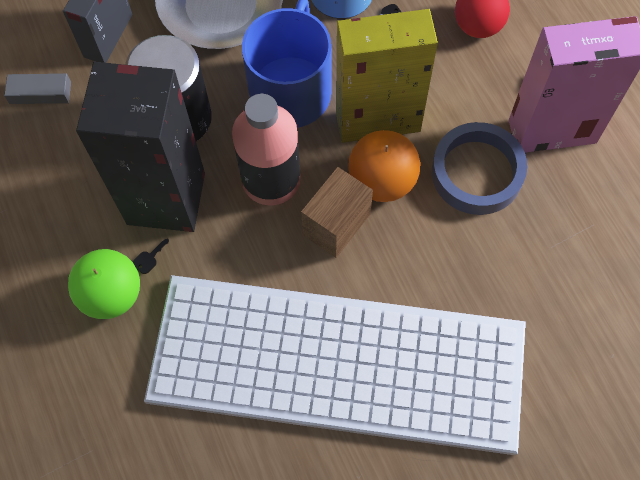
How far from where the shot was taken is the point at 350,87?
875mm

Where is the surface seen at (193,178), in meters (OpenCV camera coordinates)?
(-0.128, -0.062, 0.908)

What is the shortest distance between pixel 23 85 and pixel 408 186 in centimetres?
43.8

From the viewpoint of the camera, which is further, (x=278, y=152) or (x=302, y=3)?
(x=302, y=3)

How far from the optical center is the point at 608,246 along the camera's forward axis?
0.93 m

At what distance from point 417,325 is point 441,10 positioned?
0.39 meters

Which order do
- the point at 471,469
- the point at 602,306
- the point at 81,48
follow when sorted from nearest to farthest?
the point at 471,469 → the point at 602,306 → the point at 81,48

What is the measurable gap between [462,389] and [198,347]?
25.8cm

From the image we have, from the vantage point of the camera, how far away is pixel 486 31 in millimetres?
992

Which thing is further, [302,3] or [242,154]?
[302,3]

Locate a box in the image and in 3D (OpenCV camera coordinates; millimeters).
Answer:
(575, 83), at (241, -147, 847)

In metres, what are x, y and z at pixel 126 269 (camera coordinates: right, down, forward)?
(-0.187, 0.029, 0.871)

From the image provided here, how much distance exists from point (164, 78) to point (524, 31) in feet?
1.51

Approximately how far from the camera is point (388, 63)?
0.85m

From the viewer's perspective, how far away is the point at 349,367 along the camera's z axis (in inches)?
34.22

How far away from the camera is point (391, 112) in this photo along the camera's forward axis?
3.061ft

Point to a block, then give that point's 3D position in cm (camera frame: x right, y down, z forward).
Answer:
[336,212], at (1.6, -2.7, 88.2)

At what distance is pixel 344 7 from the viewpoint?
3.332 feet

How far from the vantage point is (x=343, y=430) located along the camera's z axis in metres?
0.86
